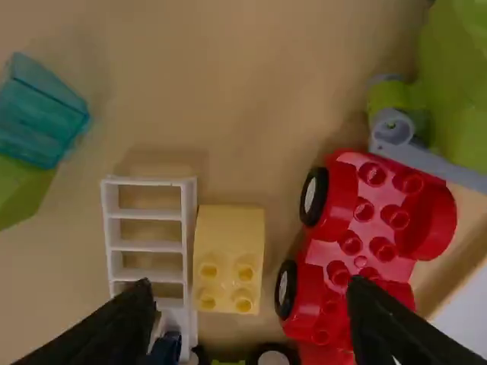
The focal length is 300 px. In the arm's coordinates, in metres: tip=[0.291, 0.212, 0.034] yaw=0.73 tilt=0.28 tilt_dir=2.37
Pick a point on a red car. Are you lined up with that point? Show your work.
Red car: pixel (354, 243)
Going straight down, the gripper lands at: (253, 245)
Offset right in the image: about 0.046 m
Offset up in the image: about 0.002 m
Image right, in the arm's axes = (cos(yaw), sin(yaw)) = (cos(0.73), sin(0.73)) = (0.745, 0.667)
Image up, in the arm's axes = (-sin(yaw), cos(yaw)) = (-0.667, 0.745)
Move = offset right * image right + offset up * image up = 0.046 * (0.745, 0.667) + 0.002 * (-0.667, 0.745) = (0.033, 0.032) m
New position = tip + move = (0.291, 0.212) + (0.033, 0.032) = (0.324, 0.244) m
Distance to move = sqrt(0.033^2 + 0.032^2) = 0.046 m
Lined up (within 0.02 m)? 0.046 >= 0.02, so no
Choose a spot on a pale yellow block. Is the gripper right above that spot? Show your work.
Pale yellow block: pixel (229, 258)
Going straight down, the gripper lands at: (253, 245)
Offset right in the image: about -0.011 m
Offset up in the image: about -0.005 m
Image right, in the arm's axes = (cos(yaw), sin(yaw)) = (cos(0.73), sin(0.73)) = (0.745, 0.667)
Image up, in the arm's axes = (-sin(yaw), cos(yaw)) = (-0.667, 0.745)
Move = offset right * image right + offset up * image up = -0.011 * (0.745, 0.667) + (-0.005) * (-0.667, 0.745) = (-0.005, -0.011) m
New position = tip + move = (0.291, 0.212) + (-0.005, -0.011) = (0.286, 0.201) m
Distance to move = sqrt((-0.005)^2 + (-0.011)^2) = 0.012 m
Lined up (within 0.02 m)? 0.012 < 0.02, so yes
